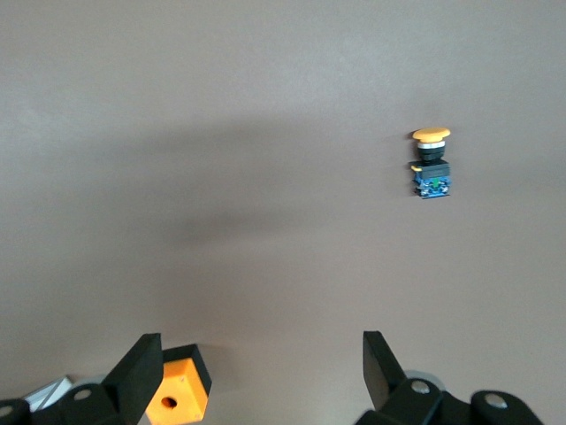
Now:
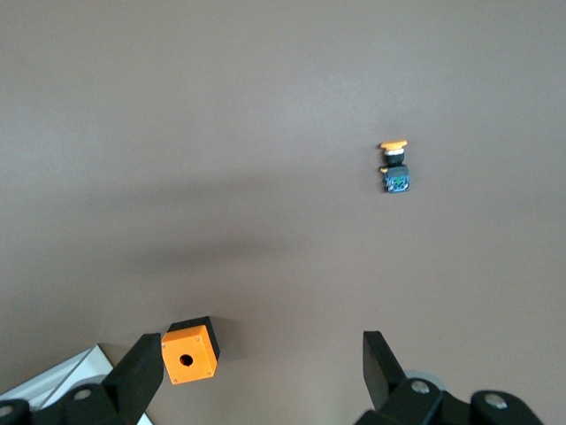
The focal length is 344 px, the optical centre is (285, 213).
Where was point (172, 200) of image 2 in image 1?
[142, 209]
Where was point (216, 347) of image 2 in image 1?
[206, 379]
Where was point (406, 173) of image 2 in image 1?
[446, 174]
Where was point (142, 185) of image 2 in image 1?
[102, 190]
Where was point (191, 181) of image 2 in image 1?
[164, 185]
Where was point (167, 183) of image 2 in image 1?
[134, 188]
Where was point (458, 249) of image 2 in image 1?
[505, 264]
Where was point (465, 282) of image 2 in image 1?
[511, 302]
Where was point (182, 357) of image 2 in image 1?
[164, 399]
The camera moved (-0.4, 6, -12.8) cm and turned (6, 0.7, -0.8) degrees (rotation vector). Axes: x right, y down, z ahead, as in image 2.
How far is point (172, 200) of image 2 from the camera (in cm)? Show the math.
Same point in image 1: (142, 209)
Lens distortion: small
With the camera's turn undone = (142, 209) rotated by (-6, -0.7, 0.8) degrees = (136, 243)
Parallax in y = 243 − 200 = 43 px
Pixels from centre = 243 − 213 = 30 px
Depth = (focal length × move down − pixels from centre × move ahead) / parallax = (344 × 6 − 30 × (-12.8)) / 43 = (2064 − (-384)) / 43 = 2448 / 43 = 56.9 cm
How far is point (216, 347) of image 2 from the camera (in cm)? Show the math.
Same point in image 1: (206, 379)
Lens distortion: small
With the camera's turn undone = (206, 379) rotated by (-6, -0.7, 0.8) degrees = (194, 425)
Parallax in y = 425 − 347 = 78 px
Pixels from centre = 425 − 213 = 212 px
Depth = (focal length × move down − pixels from centre × move ahead) / parallax = (344 × 6 − 212 × (-12.8)) / 78 = (2064 − (-2713.6)) / 78 = 4777.6 / 78 = 61.3 cm
